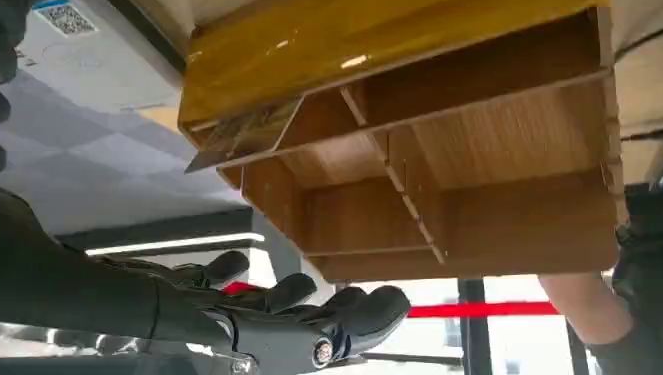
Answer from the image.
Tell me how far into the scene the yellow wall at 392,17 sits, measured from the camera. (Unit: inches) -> ~7.2 inches
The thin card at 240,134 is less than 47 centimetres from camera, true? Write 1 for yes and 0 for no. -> 1
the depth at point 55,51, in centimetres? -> ~22.8 centimetres
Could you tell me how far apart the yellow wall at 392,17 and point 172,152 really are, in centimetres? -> ~233.2 centimetres
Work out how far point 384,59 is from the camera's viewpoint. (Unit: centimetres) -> ~18.0 centimetres
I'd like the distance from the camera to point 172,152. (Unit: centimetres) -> ~232.7 centimetres
